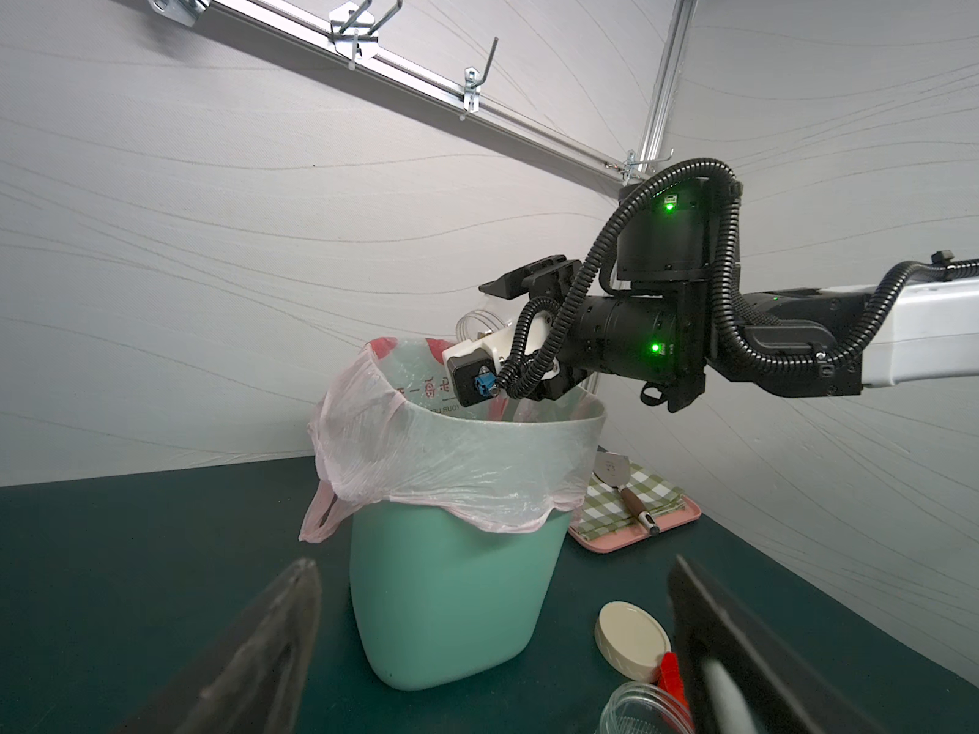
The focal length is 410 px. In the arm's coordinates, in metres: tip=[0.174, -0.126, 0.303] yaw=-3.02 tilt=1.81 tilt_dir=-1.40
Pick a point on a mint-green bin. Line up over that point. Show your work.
Mint-green bin: at (448, 585)
Where the gripper would land: below the image
Error right in the image: about -0.001 m
Error up in the image: about 0.203 m
Image right, in the arm's axes = (cos(yaw), sin(yaw)) = (cos(-3.02), sin(-3.02)) = (-0.993, -0.121)
Image up, in the arm's axes = (-sin(yaw), cos(yaw)) = (0.121, -0.993)
Move = error right * image right + error up * image up = -0.001 * (-0.993, -0.121) + 0.203 * (0.121, -0.993) = (0.026, -0.201) m
Goal = tip + move = (0.174, -0.126) + (0.026, -0.201) = (0.200, -0.327) m
Length of the move = sqrt(0.026^2 + (-0.201)^2) = 0.203 m
Lined up before moving (within 0.02 m)? 0.203 >= 0.02, so no
